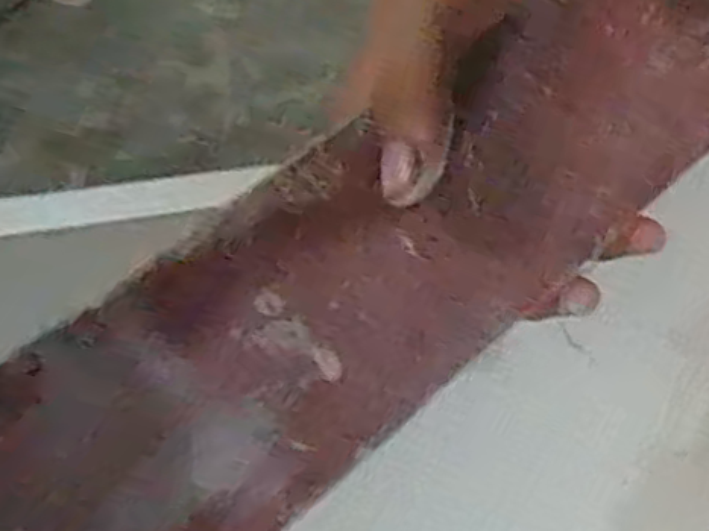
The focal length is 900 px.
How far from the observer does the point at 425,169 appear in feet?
0.787

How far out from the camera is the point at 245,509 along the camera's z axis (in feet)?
0.831

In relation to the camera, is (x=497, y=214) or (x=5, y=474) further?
(x=497, y=214)

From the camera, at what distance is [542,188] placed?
0.884 feet

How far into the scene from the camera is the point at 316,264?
0.840 feet

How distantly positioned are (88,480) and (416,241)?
0.098m

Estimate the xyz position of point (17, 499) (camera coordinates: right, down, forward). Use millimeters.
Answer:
(-74, 54, 243)

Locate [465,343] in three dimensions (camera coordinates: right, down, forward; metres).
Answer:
(0.032, 0.023, 0.266)

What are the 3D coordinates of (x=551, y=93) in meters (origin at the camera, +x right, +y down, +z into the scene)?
(0.059, -0.053, 0.270)

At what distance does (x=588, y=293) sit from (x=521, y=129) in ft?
0.181

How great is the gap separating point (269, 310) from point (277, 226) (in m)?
0.022

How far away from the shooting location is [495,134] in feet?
0.869

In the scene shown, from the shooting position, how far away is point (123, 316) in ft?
0.800

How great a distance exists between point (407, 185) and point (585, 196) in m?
0.065

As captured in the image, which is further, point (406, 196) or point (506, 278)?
point (506, 278)

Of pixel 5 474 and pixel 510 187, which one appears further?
pixel 510 187

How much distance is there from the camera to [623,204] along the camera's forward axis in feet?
0.908

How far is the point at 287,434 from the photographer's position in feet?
0.839

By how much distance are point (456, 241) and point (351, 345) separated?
0.135 feet

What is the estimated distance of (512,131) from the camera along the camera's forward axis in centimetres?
26.6

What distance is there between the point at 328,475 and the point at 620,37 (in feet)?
0.517
